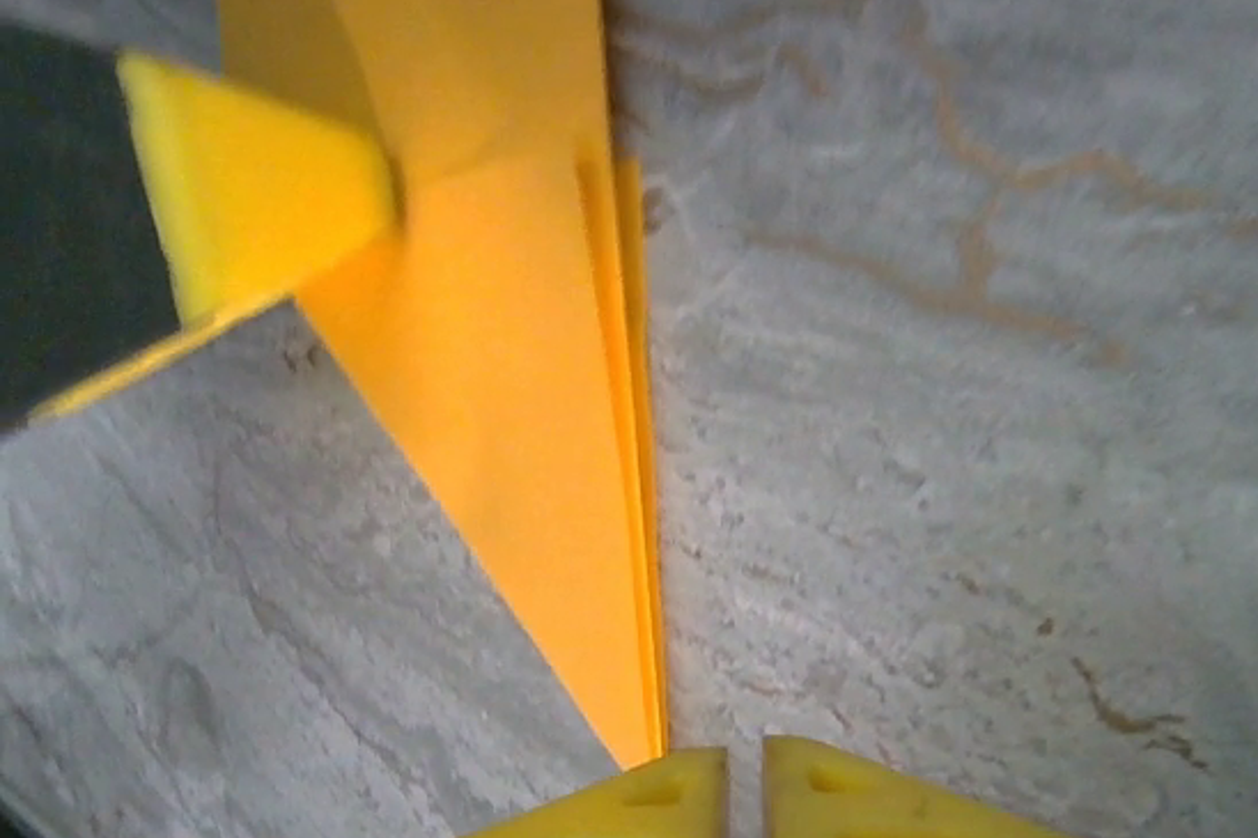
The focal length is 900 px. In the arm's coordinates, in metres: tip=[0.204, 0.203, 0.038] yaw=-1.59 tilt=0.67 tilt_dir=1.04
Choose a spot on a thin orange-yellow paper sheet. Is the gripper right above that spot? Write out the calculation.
Thin orange-yellow paper sheet: at (425, 19)
Where the gripper would land: (862, 699)
Error right in the image ≈ -0.071 m
Error up in the image ≈ 0.096 m
Image right, in the arm's axes = (cos(yaw), sin(yaw)) = (cos(-1.59), sin(-1.59)) = (-0.019, -1.000)
Image up, in the arm's axes = (-sin(yaw), cos(yaw)) = (1.000, -0.019)
Move = error right * image right + error up * image up = -0.071 * (-0.019, -1.000) + 0.096 * (1.000, -0.019) = (0.097, 0.069) m
Target = tip + move = (0.204, 0.203) + (0.097, 0.069) = (0.301, 0.272) m
Distance to move = sqrt(0.097^2 + 0.069^2) = 0.119 m
Lined up (within 0.02 m)? 0.119 >= 0.02, so no
